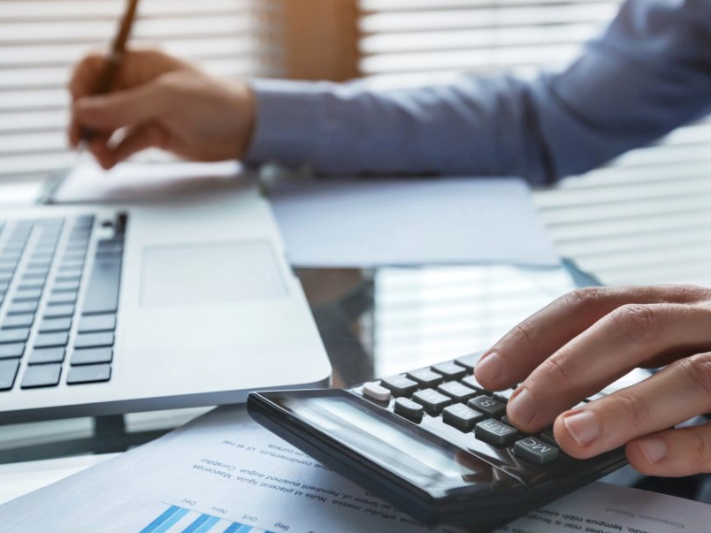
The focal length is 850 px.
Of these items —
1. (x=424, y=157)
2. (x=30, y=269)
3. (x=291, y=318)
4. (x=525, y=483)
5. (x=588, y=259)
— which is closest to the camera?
(x=525, y=483)

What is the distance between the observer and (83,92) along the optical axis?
871 mm

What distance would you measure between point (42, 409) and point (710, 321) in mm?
326

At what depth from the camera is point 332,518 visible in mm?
346

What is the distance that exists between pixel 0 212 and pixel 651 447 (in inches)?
23.8

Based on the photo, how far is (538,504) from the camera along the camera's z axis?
340 millimetres

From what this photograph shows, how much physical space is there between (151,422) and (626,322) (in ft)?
0.79

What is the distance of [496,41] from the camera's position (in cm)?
137

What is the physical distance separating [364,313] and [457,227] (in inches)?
6.5

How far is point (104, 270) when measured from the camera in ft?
1.95

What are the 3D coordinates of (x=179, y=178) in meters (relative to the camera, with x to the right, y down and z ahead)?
(-0.17, -0.09, 0.85)

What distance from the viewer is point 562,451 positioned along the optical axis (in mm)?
354

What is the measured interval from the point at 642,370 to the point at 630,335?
8 centimetres

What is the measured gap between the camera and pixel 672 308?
0.41 m

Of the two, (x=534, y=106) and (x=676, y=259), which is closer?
(x=534, y=106)

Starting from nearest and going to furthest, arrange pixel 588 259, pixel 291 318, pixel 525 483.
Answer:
pixel 525 483 → pixel 291 318 → pixel 588 259

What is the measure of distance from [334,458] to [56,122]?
3.24 feet

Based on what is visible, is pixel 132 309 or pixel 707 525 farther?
pixel 132 309

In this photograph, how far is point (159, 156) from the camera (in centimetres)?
131

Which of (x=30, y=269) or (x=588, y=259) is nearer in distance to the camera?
(x=30, y=269)

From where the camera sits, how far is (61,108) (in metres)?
1.19

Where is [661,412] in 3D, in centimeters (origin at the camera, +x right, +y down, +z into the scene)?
(13, 6, 36)

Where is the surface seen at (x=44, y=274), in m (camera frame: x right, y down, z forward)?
(-0.21, 0.01, 0.59)
